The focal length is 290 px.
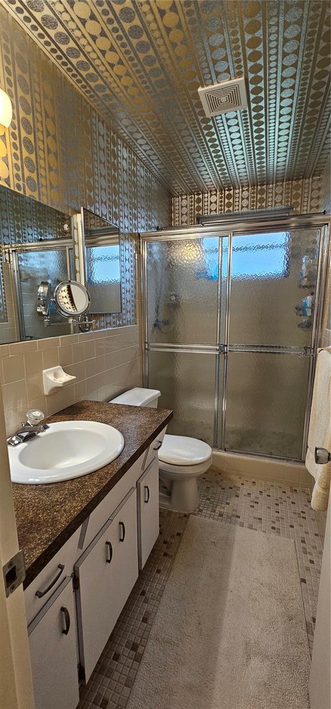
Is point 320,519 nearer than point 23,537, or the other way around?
point 23,537

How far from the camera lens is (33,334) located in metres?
1.32

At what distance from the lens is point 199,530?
179 centimetres

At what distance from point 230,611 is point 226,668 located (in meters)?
0.22

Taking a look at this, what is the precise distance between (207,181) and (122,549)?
283 cm

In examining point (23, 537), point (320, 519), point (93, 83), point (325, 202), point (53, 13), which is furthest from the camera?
point (325, 202)

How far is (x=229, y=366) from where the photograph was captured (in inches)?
94.4

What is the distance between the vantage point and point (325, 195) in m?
2.26

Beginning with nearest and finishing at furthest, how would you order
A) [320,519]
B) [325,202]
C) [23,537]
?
[23,537], [320,519], [325,202]

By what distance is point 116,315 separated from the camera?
2.07 metres

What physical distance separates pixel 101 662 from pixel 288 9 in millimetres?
2687

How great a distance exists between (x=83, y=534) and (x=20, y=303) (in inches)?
36.7

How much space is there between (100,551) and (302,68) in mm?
2285

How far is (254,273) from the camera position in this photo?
2.23 meters

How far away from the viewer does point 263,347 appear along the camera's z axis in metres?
2.28

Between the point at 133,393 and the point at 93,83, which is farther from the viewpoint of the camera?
the point at 133,393

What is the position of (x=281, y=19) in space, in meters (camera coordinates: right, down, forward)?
(0.48, -1.38, 1.18)

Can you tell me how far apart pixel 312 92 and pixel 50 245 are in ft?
5.32

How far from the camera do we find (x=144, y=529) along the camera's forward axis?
136 cm

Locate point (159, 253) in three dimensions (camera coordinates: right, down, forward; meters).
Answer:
(-0.05, -0.88, 2.48)

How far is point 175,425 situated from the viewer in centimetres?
268

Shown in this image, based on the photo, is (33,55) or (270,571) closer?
(33,55)

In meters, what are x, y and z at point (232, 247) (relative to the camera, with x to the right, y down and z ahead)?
(0.53, -0.84, 2.25)
